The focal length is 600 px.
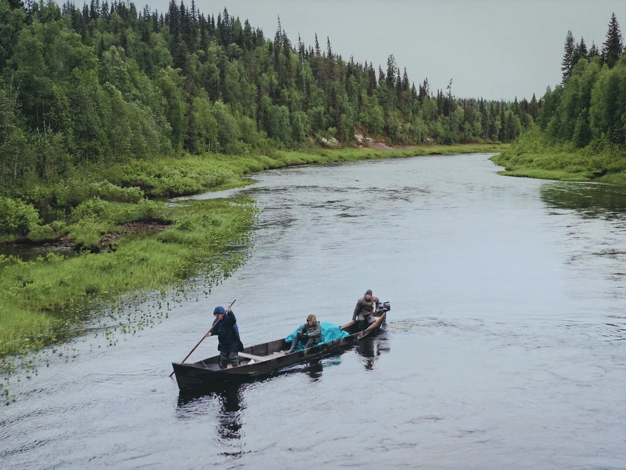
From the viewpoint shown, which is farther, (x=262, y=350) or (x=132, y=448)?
(x=262, y=350)

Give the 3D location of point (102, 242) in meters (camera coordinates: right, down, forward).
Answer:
(-13.11, 0.45, 37.88)

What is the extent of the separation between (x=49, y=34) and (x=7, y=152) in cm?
2703

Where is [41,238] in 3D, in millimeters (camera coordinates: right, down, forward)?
(-16981, 233, 38137)

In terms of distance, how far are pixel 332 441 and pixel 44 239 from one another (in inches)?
1151

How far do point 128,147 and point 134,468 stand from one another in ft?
223

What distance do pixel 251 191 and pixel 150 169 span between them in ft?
40.8

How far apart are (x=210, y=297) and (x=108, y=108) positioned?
55777 mm

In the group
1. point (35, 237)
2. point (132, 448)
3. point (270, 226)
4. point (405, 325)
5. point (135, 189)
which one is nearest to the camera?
point (132, 448)

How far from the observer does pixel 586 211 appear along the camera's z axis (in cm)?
5086

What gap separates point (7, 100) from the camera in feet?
176

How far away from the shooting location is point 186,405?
56.5 feet

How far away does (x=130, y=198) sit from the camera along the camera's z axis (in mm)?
56421

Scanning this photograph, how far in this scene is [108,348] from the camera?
69.4 feet

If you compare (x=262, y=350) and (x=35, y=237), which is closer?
(x=262, y=350)

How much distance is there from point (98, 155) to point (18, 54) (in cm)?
1343

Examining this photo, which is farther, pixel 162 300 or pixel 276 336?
pixel 162 300

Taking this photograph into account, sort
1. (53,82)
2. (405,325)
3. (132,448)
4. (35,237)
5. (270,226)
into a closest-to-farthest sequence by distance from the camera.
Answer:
(132,448)
(405,325)
(35,237)
(270,226)
(53,82)

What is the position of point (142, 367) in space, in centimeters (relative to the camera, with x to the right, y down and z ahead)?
(-550, 430, 1965)

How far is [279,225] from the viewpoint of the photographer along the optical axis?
46587 millimetres

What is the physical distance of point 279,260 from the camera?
34886 mm

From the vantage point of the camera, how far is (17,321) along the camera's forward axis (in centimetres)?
2298

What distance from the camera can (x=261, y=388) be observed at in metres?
18.5
